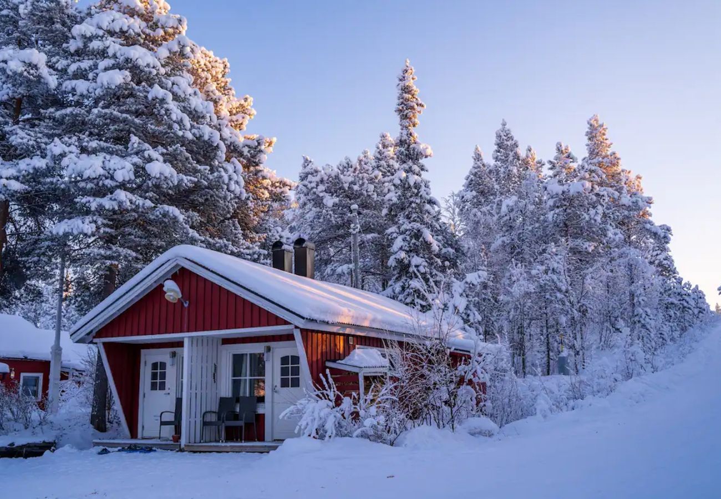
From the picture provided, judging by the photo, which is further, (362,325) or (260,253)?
(260,253)

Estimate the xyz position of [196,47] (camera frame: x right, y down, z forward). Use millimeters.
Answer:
(-5736, -7075, 20672)

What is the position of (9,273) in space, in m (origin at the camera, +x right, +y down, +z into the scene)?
(-11.77, 0.81, 19.78)

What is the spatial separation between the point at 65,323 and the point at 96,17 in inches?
1733

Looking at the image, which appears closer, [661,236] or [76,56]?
[76,56]

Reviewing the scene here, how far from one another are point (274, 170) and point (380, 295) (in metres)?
7.07

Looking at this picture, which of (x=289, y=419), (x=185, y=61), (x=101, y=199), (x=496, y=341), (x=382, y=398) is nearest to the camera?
(x=382, y=398)

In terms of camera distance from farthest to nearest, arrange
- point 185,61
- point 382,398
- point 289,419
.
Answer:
point 185,61 → point 289,419 → point 382,398

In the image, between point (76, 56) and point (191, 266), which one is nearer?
point (191, 266)

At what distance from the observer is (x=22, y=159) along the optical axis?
17.4 metres

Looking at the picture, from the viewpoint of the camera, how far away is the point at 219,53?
26125 mm

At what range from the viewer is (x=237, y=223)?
21906 mm

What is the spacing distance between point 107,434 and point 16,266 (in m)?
7.61

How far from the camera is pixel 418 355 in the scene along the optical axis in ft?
35.9

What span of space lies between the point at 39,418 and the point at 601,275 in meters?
25.0

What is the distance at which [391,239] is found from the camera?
2900 centimetres

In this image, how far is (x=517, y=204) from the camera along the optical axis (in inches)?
1298

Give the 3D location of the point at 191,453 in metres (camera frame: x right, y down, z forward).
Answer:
(-3.47, 4.18, 12.11)

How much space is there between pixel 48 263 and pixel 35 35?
776 centimetres

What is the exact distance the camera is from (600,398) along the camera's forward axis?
12.6 metres

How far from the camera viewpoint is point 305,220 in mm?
30750

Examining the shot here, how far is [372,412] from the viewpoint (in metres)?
9.91

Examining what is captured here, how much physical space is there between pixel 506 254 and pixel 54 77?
23.7 metres
